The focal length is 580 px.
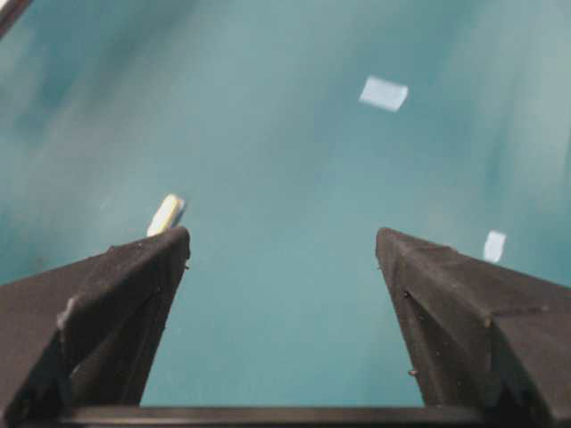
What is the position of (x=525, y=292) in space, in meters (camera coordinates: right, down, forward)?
(0.041, 0.012, 0.097)

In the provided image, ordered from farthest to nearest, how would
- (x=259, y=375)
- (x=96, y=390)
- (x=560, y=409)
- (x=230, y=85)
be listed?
(x=230, y=85)
(x=259, y=375)
(x=96, y=390)
(x=560, y=409)

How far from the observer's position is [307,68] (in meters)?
0.359

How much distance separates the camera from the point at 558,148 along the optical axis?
1.219ft

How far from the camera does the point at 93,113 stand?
323 mm

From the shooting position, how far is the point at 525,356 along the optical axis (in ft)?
0.261

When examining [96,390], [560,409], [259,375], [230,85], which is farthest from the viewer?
[230,85]

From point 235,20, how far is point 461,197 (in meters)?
0.177

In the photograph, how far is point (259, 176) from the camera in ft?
1.078

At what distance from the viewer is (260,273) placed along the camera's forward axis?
1.018 feet

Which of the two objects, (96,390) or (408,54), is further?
(408,54)

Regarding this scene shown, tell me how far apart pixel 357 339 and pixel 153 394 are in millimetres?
107

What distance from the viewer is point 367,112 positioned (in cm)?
35.5

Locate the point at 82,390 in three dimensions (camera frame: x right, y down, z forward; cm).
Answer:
(-3.6, 3.1, 10.5)

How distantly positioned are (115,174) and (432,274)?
234 millimetres

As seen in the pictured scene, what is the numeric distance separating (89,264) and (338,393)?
0.205m

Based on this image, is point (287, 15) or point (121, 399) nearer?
point (121, 399)

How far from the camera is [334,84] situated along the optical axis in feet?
1.174

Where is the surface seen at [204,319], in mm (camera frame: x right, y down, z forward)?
(-40, 50, 297)

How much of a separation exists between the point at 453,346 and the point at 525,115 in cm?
29.5

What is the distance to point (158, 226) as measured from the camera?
0.302 m

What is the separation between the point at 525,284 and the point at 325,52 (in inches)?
11.39

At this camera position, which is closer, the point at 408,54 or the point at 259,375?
the point at 259,375
